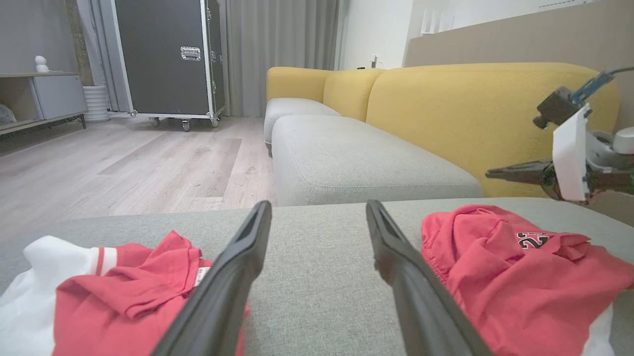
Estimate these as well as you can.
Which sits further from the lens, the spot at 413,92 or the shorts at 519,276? spot at 413,92
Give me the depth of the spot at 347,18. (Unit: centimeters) 279.4
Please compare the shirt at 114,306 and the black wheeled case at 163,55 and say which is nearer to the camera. shirt
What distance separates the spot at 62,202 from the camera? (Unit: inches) 39.9
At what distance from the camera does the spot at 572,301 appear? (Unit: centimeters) 18.5
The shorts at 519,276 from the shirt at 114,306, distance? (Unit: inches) 11.7
